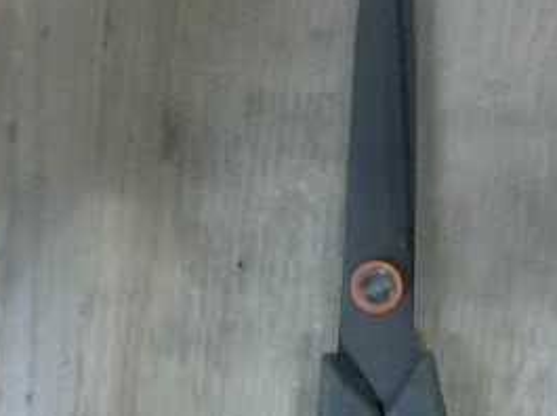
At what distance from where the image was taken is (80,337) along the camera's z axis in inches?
8.13

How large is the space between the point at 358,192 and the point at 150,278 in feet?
0.158

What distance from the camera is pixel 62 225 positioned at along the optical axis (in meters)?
0.192

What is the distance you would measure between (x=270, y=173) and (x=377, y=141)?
2.4 cm

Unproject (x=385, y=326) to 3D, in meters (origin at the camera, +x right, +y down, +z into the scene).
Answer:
(0.021, 0.023, 0.191)

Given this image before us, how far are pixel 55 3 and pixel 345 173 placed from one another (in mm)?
65

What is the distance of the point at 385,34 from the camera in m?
0.187

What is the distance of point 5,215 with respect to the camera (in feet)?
0.567

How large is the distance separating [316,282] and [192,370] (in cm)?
3.2

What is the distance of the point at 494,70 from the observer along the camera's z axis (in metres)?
0.189

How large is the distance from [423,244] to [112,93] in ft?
0.232

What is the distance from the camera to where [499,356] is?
19.5cm

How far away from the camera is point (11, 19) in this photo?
0.167 meters

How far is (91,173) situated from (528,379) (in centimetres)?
9.8

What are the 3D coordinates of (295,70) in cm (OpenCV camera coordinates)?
(0.3, -2.8, 19.6)

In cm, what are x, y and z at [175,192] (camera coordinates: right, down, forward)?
(-2.1, -0.3, 20.2)

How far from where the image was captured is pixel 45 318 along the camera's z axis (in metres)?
0.191

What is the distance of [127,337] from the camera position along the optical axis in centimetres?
20.7
